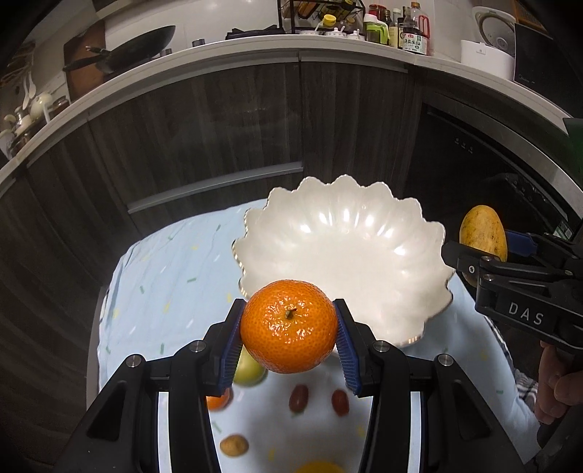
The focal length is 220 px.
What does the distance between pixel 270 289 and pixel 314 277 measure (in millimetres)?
206

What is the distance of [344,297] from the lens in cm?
27.4

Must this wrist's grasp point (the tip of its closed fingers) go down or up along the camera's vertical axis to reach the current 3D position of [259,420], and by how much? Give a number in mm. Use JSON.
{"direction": "down", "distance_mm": 146}

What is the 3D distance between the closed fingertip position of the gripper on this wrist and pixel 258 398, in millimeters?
149

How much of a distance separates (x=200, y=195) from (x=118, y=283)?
0.403 m

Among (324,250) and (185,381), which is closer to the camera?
(185,381)

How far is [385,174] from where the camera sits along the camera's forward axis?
0.753 metres

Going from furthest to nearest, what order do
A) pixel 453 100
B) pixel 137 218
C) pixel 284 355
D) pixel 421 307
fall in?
pixel 137 218 → pixel 453 100 → pixel 421 307 → pixel 284 355

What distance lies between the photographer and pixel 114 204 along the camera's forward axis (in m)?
0.547

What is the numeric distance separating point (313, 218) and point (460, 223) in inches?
20.26

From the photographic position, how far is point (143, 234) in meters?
0.659

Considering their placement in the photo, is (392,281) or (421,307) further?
(392,281)

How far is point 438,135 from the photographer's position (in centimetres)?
50.0

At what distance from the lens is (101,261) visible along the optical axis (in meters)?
0.674

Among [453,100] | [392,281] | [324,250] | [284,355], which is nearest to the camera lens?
[284,355]

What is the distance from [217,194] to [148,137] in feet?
0.910

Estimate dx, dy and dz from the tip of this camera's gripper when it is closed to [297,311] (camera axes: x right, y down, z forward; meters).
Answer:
(0.004, -0.009, -0.042)

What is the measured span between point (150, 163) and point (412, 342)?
2.247ft

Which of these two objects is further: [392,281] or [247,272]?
[392,281]

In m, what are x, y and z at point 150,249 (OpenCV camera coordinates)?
(-0.252, 0.003, 0.351)

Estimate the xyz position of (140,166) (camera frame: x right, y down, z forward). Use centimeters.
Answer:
(-42.1, -23.0, 50.3)

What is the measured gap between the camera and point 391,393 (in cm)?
4.8

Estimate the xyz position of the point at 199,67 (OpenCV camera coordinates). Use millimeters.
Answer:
(-212, -427, 370)

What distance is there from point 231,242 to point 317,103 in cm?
45.1

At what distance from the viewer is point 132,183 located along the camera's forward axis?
0.527 m

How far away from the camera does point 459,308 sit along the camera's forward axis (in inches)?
9.40

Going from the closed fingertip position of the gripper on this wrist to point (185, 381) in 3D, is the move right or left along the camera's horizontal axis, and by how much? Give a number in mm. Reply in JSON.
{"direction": "left", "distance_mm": 30}
